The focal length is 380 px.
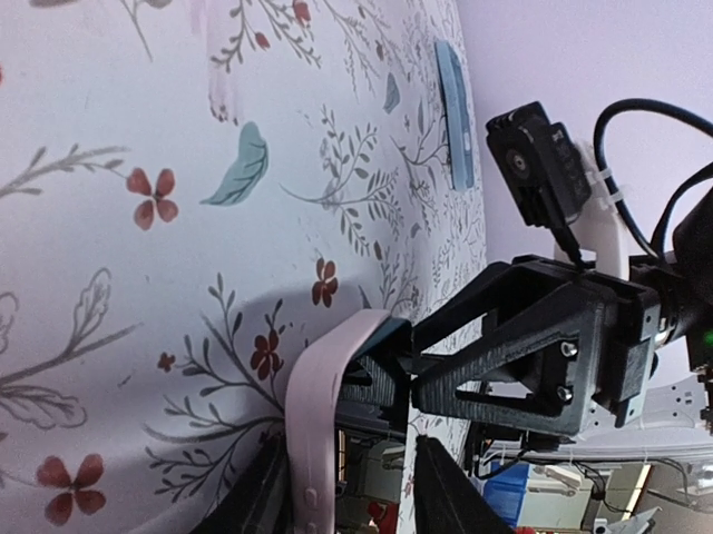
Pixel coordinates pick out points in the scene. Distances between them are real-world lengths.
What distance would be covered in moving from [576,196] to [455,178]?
204 mm

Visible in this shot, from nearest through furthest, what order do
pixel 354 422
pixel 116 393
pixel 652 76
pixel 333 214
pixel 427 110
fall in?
1. pixel 116 393
2. pixel 354 422
3. pixel 333 214
4. pixel 427 110
5. pixel 652 76

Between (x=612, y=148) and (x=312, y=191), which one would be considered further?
(x=612, y=148)

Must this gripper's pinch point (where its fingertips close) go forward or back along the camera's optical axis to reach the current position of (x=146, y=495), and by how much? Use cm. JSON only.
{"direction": "back", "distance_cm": 3.7}

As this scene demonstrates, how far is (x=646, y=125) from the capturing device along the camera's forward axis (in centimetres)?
49.1

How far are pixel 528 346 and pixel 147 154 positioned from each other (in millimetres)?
134

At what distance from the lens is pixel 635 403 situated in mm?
126

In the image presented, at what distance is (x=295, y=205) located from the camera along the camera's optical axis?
0.354 feet

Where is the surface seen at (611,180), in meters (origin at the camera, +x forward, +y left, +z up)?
(0.134, -0.110, 0.035)

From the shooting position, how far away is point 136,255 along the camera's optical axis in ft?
0.20

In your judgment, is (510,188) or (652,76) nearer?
(510,188)

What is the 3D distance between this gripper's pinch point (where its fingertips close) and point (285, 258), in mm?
57

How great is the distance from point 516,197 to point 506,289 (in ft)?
0.15

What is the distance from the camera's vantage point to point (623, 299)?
0.427 feet

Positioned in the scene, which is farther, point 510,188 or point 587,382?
point 510,188

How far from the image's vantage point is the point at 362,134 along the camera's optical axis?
0.505ft

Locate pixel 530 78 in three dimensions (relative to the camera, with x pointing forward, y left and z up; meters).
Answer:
(0.557, -0.308, 0.318)

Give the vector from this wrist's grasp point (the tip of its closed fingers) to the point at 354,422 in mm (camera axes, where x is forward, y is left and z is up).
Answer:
(7, 0, 7)

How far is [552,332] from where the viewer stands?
0.417 ft

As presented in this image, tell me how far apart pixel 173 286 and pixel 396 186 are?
5.53 inches

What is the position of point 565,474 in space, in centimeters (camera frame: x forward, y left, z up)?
(97.9, -69.6, -69.8)

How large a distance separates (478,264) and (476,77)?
341 mm

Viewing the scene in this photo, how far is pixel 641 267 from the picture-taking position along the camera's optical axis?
0.17 m

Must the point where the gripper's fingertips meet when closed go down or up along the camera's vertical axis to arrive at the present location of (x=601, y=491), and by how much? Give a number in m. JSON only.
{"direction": "down", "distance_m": 0.479}

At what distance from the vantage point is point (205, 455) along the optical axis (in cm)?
7.2

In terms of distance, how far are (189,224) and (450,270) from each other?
271 millimetres

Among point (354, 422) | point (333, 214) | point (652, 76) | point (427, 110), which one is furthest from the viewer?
point (652, 76)
